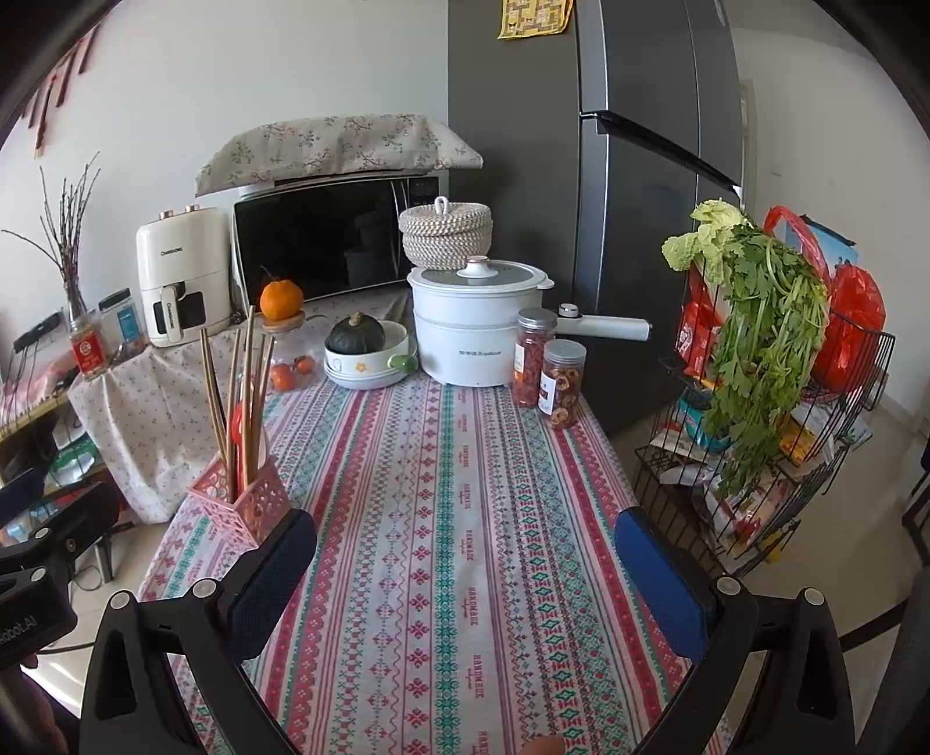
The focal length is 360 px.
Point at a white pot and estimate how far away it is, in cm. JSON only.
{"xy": [466, 310], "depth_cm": 51.0}
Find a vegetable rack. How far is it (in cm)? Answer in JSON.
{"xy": [731, 533], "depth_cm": 38.8}
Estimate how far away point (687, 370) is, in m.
0.451
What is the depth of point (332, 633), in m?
0.259
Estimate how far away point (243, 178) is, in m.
0.445
